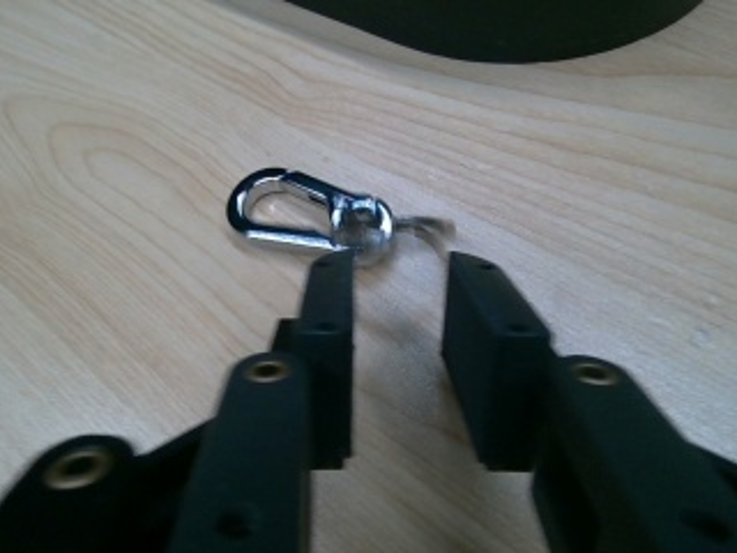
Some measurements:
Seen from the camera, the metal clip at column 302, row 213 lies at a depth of 14 centimetres.
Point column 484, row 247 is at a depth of 13 centimetres.
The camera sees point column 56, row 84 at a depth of 18 centimetres.
